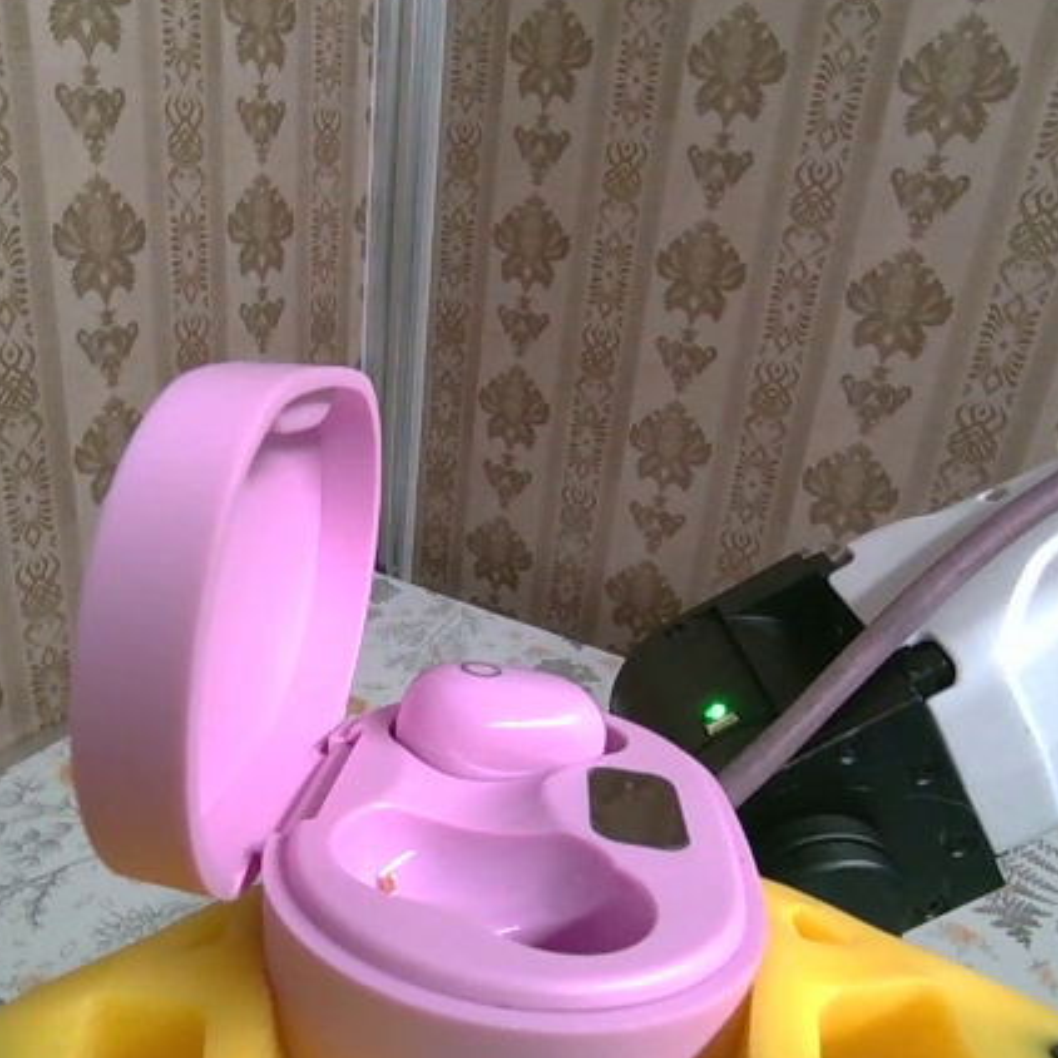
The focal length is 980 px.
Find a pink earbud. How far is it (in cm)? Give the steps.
Pixel: (477, 720)
Endpoints: (399, 710), (606, 737)
Span in pixels = √((606 − 399)² + (737 − 710)²) = 209 px
Real span ≈ 2.1 cm
Depth = focal length × real span ÷ span in pixels = 980 × 2.1 ÷ 209 = 9.8 cm
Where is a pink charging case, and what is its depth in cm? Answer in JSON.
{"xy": [517, 903], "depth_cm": 8.0}
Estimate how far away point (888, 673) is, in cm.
19.1
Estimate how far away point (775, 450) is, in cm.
73.0
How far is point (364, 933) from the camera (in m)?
0.07
